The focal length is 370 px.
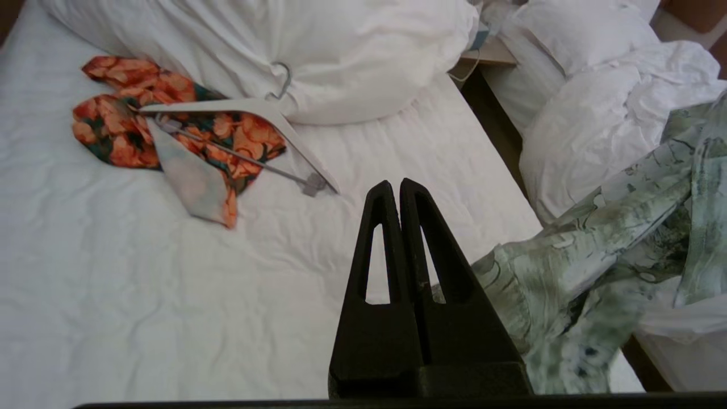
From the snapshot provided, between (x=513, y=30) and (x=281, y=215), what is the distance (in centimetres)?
147.8

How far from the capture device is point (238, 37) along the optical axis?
0.782m

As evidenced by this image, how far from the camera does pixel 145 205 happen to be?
2.204 feet

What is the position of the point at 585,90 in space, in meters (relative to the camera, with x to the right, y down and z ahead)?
(0.791, -0.421, 1.293)

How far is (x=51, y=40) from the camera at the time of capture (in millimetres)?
848

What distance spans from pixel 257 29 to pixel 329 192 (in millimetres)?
378

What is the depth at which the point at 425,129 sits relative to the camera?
1020 mm

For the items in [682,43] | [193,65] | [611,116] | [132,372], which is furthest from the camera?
[682,43]

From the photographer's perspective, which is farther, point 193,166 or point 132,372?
point 193,166

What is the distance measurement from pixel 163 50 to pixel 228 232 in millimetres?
451

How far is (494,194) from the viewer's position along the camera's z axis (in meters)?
0.925

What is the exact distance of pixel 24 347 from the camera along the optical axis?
0.497m

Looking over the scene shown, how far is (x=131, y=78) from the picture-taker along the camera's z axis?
791 millimetres

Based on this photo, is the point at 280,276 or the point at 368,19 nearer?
the point at 280,276

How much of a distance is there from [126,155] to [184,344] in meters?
0.386

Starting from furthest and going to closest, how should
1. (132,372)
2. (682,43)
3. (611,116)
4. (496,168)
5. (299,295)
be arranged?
1. (682,43)
2. (611,116)
3. (496,168)
4. (299,295)
5. (132,372)

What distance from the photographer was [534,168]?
135.2 cm

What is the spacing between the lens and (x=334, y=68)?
0.828 m

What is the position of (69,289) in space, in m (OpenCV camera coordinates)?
(-0.443, 0.121, 0.553)

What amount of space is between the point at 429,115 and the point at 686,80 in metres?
1.068

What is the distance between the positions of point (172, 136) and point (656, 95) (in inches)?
58.17

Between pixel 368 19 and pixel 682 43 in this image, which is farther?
pixel 682 43

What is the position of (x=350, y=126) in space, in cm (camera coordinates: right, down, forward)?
(-3.2, -21.6, 95.7)
